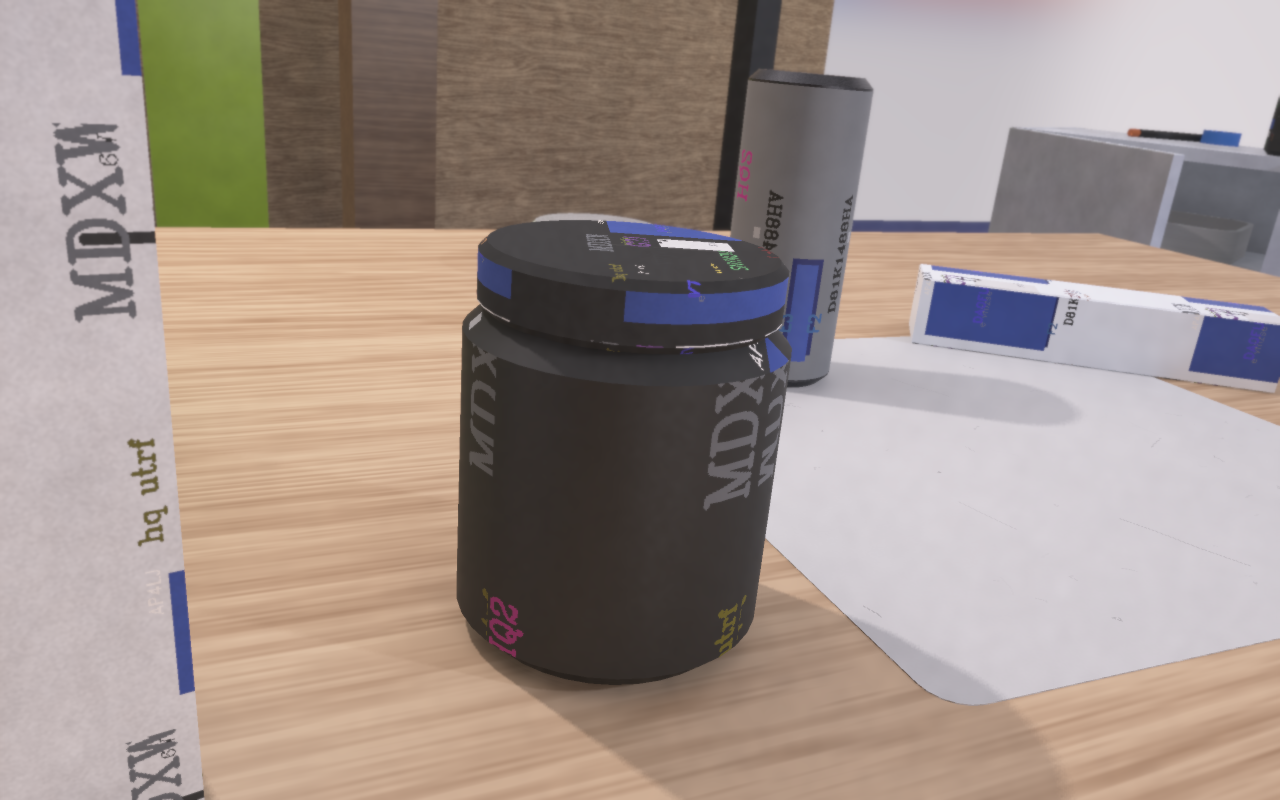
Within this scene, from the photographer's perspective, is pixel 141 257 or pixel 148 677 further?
pixel 148 677

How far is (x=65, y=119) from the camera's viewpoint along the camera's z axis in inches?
4.87

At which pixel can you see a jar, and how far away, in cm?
(618, 445), 19.4 cm

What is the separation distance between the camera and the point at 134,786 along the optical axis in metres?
0.159

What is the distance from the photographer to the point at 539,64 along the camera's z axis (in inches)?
145.75

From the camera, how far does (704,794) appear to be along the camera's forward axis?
190 millimetres

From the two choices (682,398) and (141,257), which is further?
(682,398)

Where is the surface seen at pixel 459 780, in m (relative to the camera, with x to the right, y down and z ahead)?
(-0.035, 0.074, 0.188)

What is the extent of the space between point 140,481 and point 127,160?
0.047 metres

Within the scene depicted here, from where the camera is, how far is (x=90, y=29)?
0.400 ft

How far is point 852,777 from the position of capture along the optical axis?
7.80 inches

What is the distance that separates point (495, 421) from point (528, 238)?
44 millimetres

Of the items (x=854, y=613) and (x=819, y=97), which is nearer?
(x=854, y=613)

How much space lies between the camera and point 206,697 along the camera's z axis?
20.5cm

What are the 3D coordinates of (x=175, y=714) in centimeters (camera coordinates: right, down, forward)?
(-7.7, 5.2, 15.9)

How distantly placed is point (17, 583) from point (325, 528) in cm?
13.9

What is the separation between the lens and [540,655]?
213 mm

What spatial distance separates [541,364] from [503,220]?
3.698 m
